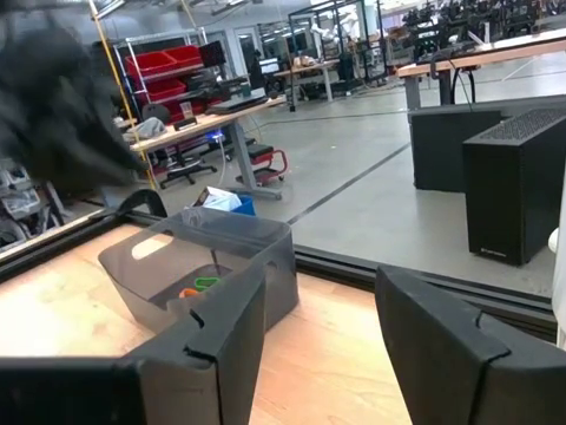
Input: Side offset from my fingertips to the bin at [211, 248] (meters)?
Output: Approximately 0.106 meters left.
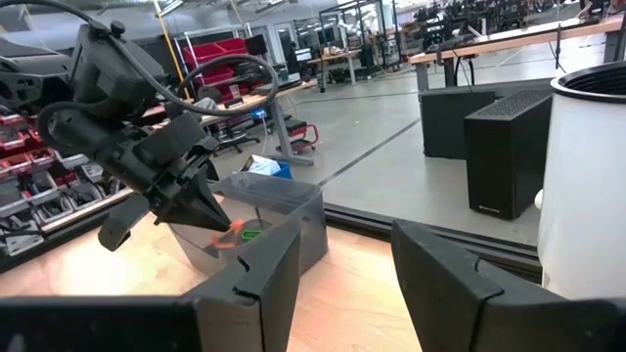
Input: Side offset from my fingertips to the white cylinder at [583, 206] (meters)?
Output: Approximately 0.096 meters right.
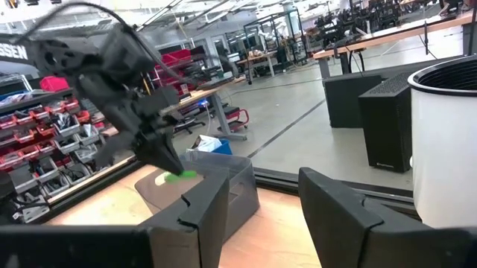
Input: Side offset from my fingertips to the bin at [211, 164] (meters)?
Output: Approximately 0.067 meters left.
